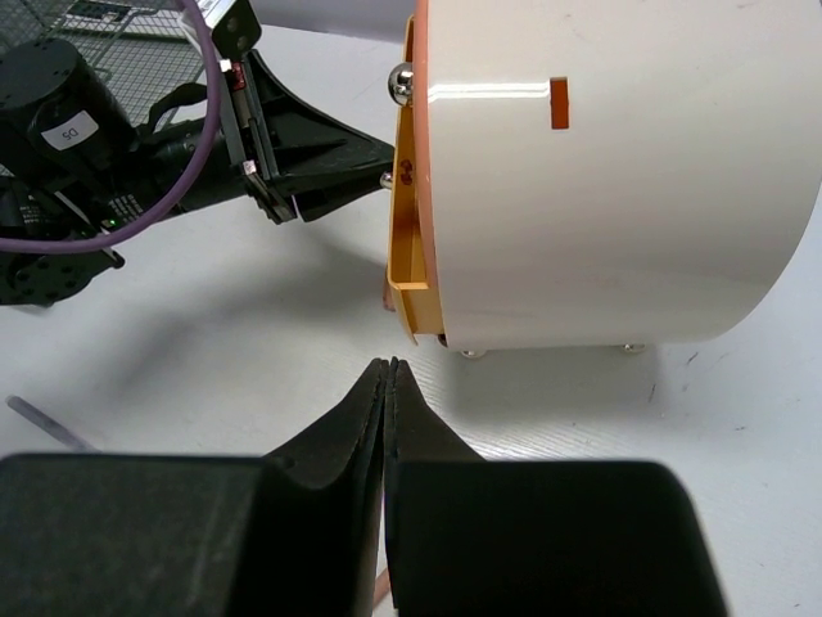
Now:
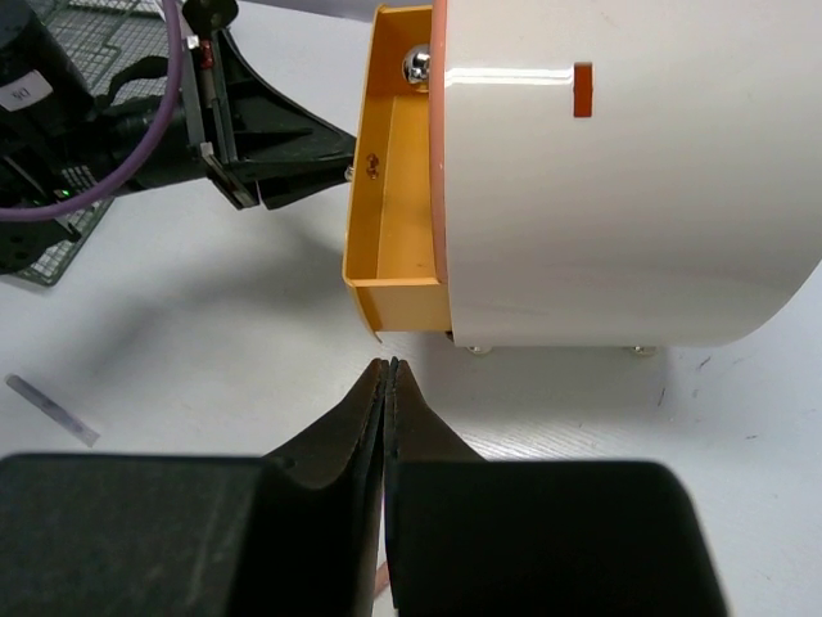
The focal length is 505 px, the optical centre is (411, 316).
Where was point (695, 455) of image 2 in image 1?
[687, 449]
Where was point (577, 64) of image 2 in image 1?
[552, 79]
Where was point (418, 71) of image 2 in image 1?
[402, 88]
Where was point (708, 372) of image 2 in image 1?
[696, 367]
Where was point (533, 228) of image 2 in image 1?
[518, 234]
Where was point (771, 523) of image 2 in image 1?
[762, 512]
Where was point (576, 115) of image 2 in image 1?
[553, 126]
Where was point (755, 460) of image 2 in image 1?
[745, 451]
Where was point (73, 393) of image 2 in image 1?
[74, 412]
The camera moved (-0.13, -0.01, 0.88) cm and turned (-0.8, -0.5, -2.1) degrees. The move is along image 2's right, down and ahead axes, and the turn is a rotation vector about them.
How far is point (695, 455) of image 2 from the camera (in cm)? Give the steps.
Same point in image 1: (687, 449)
Lens distortion: small
Corrected for the turn = (687, 449) rotated by (0.8, 0.5, 2.1) degrees = (687, 452)
Disparity in x = 687 − 695 = -8 px, too small to triangulate
Depth by eye ≈ 35.7 cm
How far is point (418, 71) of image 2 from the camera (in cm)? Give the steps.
Same point in image 1: (402, 88)
Lens distortion: small
Corrected for the turn = (402, 88) rotated by (0.8, 0.5, 2.1) degrees = (415, 79)
Disparity in y = 79 − 71 = 8 px, too small to triangulate
Depth by eye ≈ 26.0 cm
